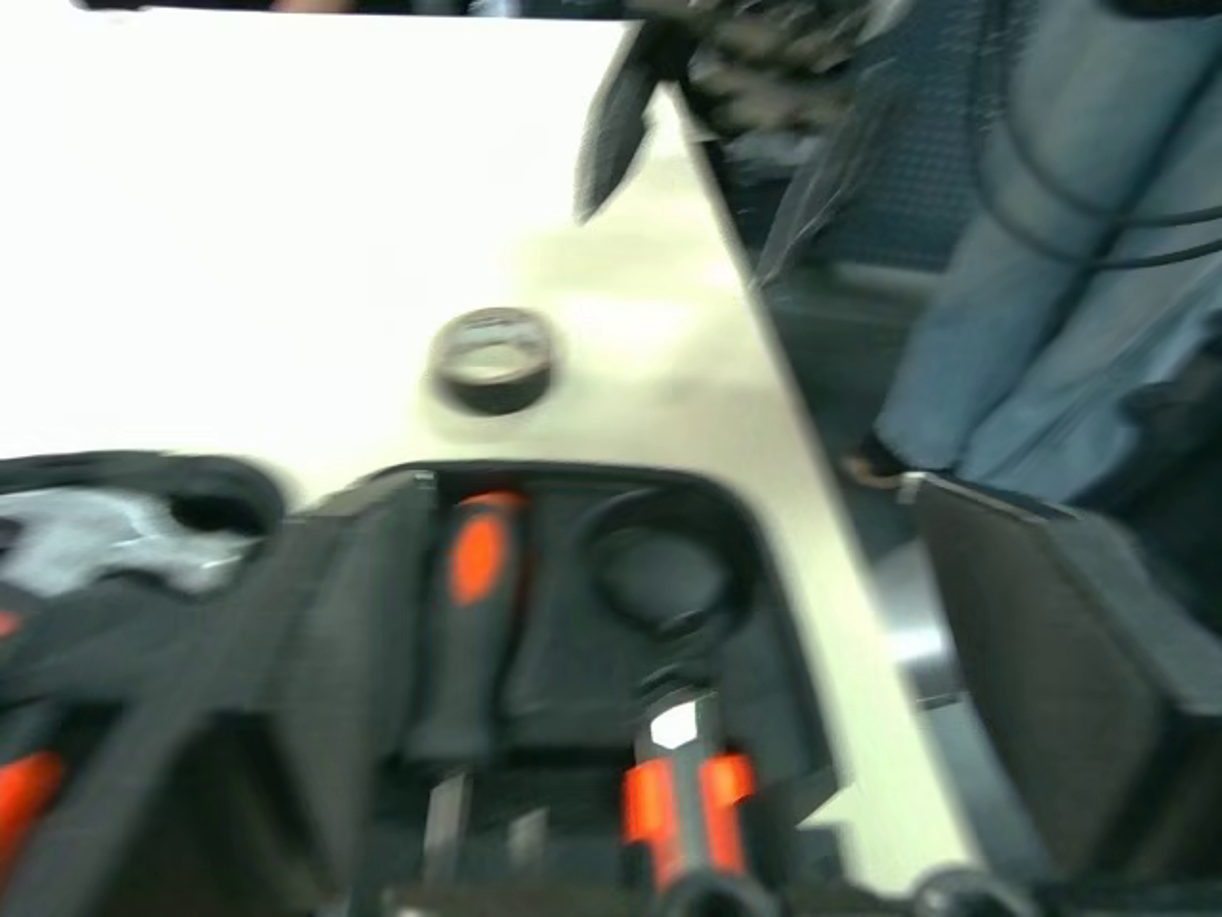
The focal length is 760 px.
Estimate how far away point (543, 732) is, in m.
0.20
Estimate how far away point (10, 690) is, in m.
0.19
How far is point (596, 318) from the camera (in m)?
0.34
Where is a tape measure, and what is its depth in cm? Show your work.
Pixel: (493, 354)
Edges: (434, 361), (554, 361)
Size in pixels = 554 - 434 = 120 px
Real size: about 4.9 cm
Distance = focal length * real size / size in pixels = 760 * 4.9 / 120 = 31.0 cm
